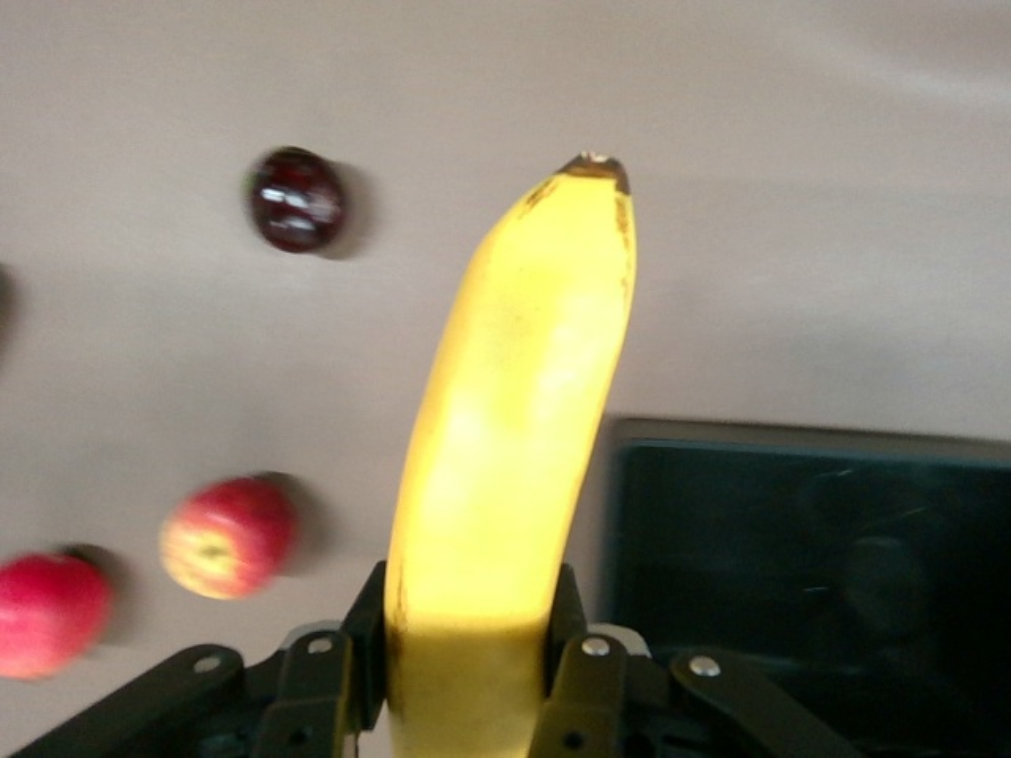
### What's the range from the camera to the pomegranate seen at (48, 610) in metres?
The distance between the lens and the pomegranate seen at (48, 610) is 0.387 m.

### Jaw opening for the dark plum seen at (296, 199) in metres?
Edge to edge, the dark plum seen at (296, 199) spans 0.055 m.

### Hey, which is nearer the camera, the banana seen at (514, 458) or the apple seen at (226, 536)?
For the banana seen at (514, 458) versus the apple seen at (226, 536), closer to the camera is the banana.

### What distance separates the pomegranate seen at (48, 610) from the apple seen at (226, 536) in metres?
The estimated distance from the apple seen at (226, 536) to the pomegranate seen at (48, 610) is 0.137 m.

